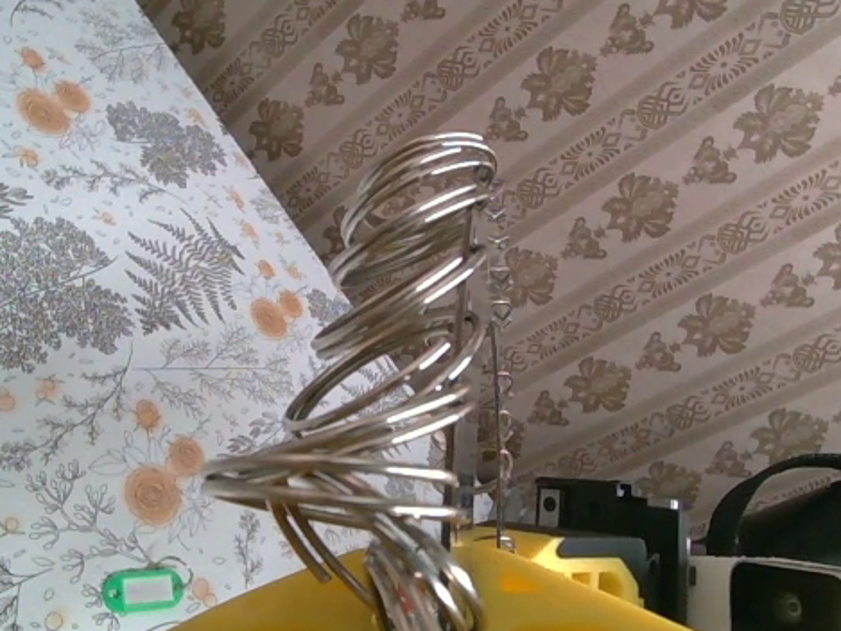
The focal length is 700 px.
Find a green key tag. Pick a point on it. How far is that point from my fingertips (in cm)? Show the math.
Where the fingertips would meet: pixel (421, 581), depth ≈ 9.4 cm
Green key tag: pixel (147, 588), depth ≈ 40.4 cm
Ahead = object depth − fingertip depth = 40.4 − 9.4 = 31.0 cm
Right of the fingertips ≈ -15.3 cm
Down from the fingertips ≈ 11.9 cm
Distance = √(ahead² + right² + down²) = √(31.0² + (-15.3)² + 11.9²) = 36.6 cm
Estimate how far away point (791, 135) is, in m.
0.613
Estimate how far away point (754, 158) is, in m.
0.629
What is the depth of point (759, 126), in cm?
61.9
